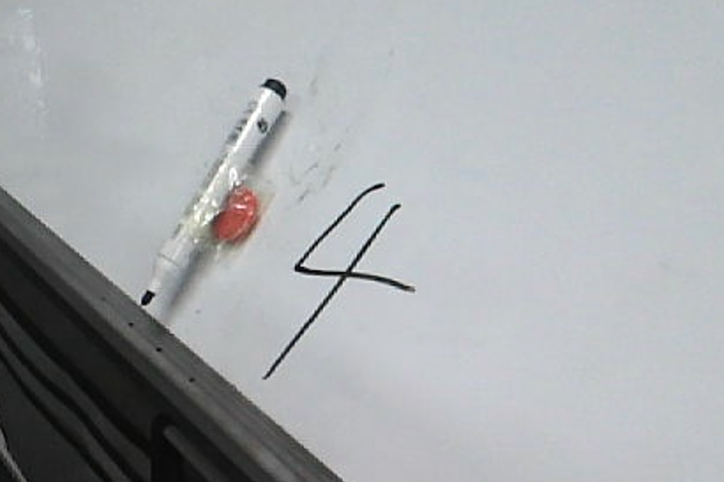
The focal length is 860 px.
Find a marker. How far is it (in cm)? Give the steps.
Location: (251, 133)
Edge pixels: (148, 304), (281, 83)
Size in pixels = √((281 − 148)² + (304 − 83)²) = 258 px
True size ≈ 12.7 cm
Depth = focal length × true size ÷ size in pixels = 860 × 12.7 ÷ 258 = 42.3 cm
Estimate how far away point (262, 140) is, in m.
0.430
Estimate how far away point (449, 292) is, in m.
0.339
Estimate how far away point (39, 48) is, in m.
0.632
